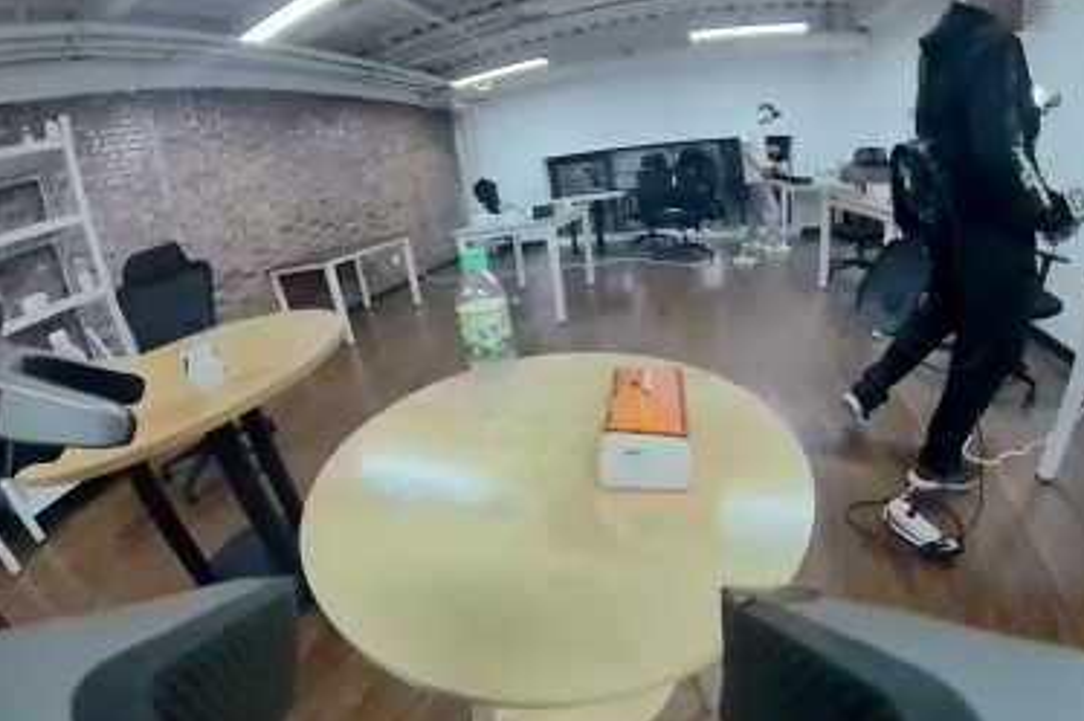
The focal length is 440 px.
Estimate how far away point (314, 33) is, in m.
3.385
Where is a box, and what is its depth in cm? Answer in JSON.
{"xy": [647, 424], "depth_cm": 40.5}
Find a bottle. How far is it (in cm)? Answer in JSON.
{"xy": [485, 314], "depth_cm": 50.0}
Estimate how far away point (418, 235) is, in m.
5.865
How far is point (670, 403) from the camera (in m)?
0.429
